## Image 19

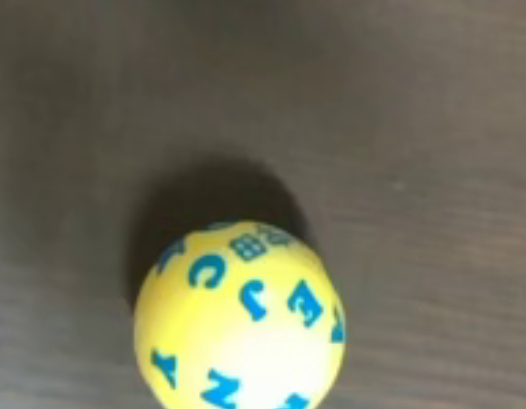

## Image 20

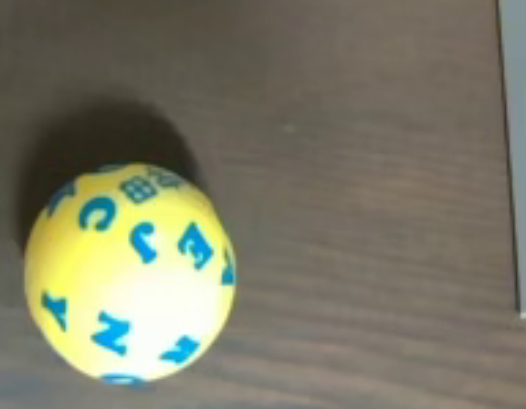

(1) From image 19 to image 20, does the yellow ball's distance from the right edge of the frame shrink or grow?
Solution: grow
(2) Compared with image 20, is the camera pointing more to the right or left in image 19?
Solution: left
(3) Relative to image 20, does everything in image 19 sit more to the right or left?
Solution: right
